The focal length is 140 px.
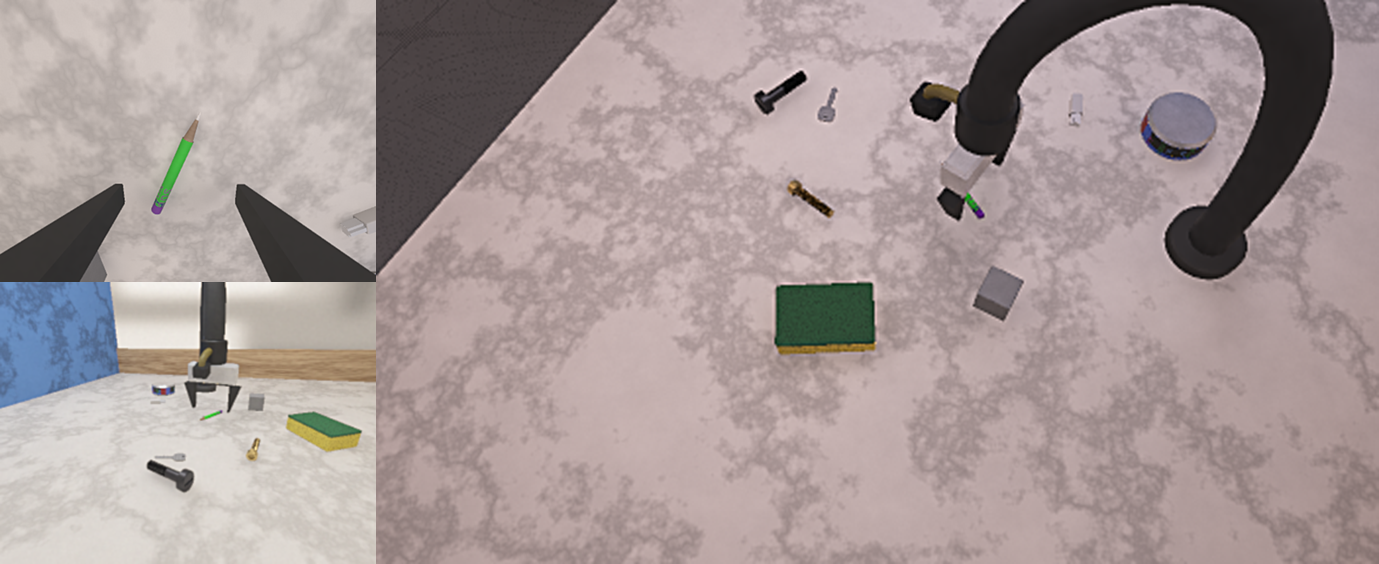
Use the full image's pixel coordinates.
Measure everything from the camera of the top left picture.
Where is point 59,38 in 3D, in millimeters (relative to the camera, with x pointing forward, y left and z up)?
(94, 84, 67)

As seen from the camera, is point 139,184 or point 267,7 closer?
point 267,7

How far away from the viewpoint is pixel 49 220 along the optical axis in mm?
135

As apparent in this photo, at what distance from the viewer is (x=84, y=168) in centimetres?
12.1

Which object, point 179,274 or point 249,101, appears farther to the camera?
point 179,274

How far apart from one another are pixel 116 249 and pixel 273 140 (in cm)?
18.5

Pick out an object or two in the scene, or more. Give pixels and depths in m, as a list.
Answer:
- plug [361,223]: 0.135 m
- pen [175,167]: 0.112 m

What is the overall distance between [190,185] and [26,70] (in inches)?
5.80

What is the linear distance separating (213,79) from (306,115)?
79 mm

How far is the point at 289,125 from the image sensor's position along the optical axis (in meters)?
0.12

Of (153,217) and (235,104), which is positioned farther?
(153,217)

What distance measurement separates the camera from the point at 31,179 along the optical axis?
0.400 feet

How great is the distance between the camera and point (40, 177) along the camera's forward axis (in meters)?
0.12

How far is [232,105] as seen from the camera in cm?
10.9

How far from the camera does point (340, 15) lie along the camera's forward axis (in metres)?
0.10

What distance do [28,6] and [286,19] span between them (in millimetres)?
164

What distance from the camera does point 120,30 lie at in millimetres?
94

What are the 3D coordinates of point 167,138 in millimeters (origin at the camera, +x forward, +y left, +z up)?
(115, 17, 2)
